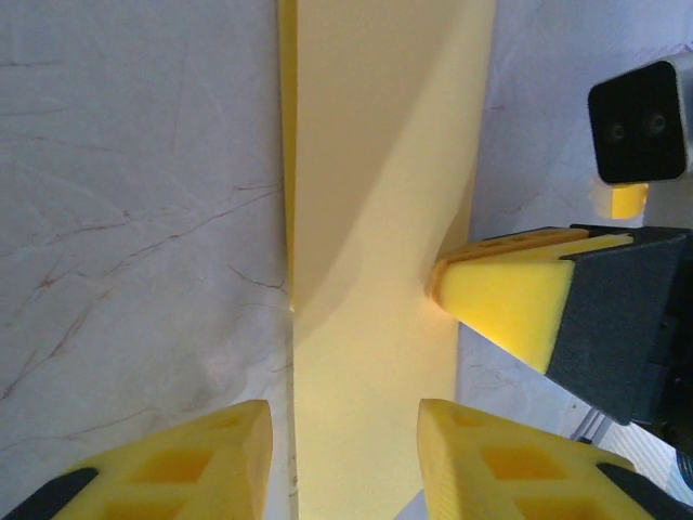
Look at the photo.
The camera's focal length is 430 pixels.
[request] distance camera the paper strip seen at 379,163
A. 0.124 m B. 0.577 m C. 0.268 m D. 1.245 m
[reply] A
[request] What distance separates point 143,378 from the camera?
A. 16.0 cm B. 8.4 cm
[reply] B
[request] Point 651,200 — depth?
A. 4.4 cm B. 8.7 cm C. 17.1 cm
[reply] C
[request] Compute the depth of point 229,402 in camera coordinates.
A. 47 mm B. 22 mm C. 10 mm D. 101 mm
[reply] D
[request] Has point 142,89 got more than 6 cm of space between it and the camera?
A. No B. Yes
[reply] B
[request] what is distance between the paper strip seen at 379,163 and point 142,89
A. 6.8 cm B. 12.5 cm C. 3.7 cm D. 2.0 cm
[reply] A
